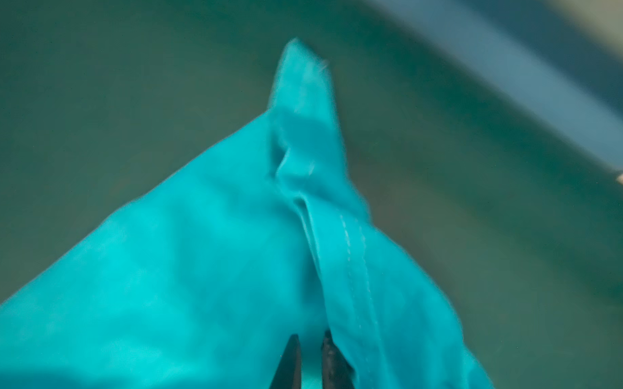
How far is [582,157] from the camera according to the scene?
0.138 meters

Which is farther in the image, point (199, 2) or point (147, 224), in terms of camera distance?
point (199, 2)

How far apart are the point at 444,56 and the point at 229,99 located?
12.4 cm

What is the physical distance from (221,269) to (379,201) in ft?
0.271

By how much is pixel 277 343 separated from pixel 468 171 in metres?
0.130

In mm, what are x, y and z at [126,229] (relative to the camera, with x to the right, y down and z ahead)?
(-78, 14, 96)

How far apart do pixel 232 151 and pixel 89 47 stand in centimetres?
8.3

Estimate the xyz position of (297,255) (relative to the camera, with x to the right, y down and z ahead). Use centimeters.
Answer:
(-0.7, 2.6, 10.3)

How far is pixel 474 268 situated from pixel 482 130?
73 millimetres

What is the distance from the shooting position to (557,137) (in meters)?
0.137

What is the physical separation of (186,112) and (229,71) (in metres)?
0.029

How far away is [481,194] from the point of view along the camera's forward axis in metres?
0.128

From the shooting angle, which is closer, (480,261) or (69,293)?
(69,293)

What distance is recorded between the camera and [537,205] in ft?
0.431

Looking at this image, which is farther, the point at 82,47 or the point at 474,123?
the point at 474,123

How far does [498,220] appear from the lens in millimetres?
128

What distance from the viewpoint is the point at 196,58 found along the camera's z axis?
114 mm

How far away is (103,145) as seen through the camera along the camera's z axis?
0.105 metres

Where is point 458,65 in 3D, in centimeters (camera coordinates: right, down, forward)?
(8.6, -7.1, 13.3)

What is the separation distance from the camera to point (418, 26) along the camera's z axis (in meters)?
0.131

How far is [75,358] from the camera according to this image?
91 millimetres
